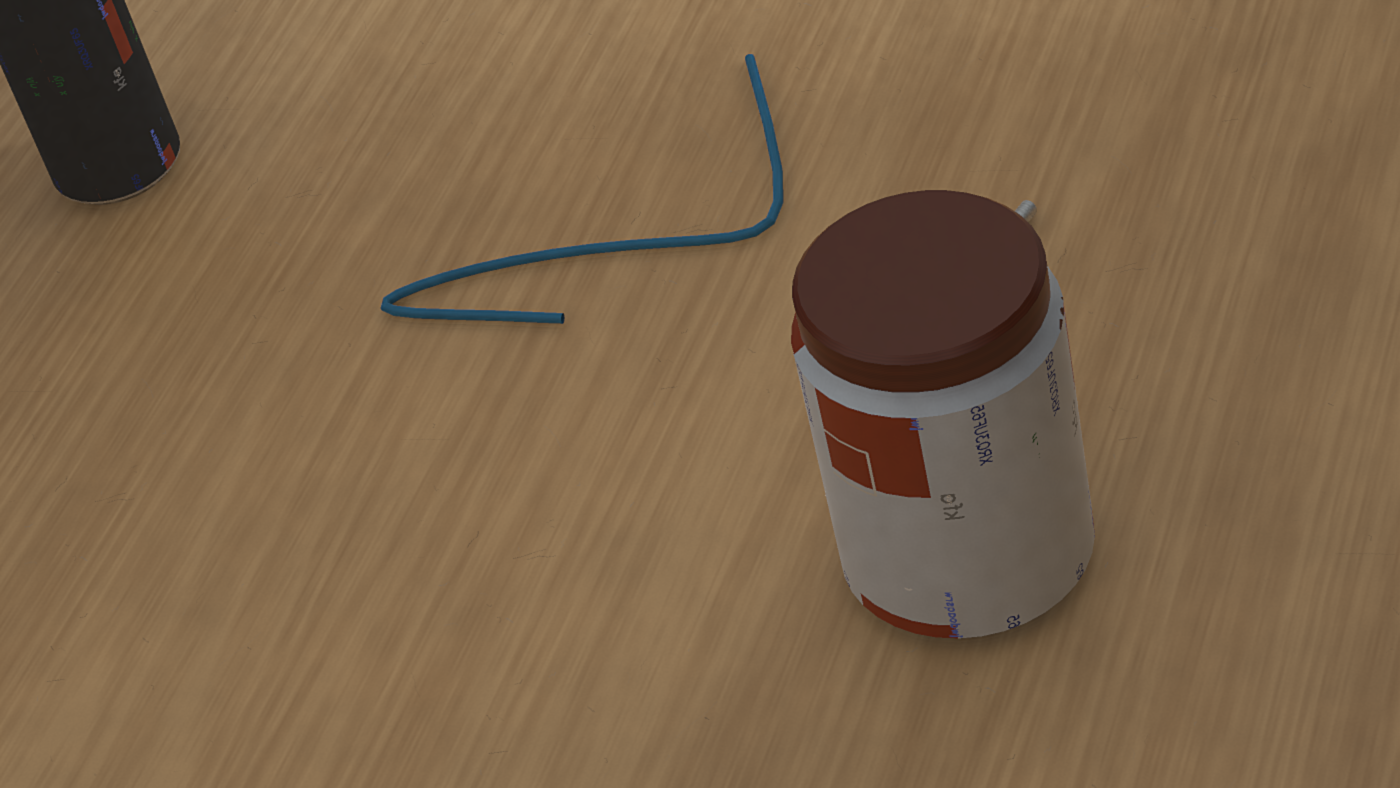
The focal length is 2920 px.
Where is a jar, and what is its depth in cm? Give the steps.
Position in the image: (944, 412)
Edges: (898, 194), (997, 632)
Span in pixels = √((997 - 898)² + (632 - 194)²) = 449 px
Physical span ≈ 13.9 cm
Distance from the camera = focal length · physical span / span in pixels = 2920 · 13.9 / 449 = 90.4 cm
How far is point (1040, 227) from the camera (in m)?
1.041
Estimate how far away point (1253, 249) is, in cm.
101.3
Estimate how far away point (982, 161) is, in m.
1.073
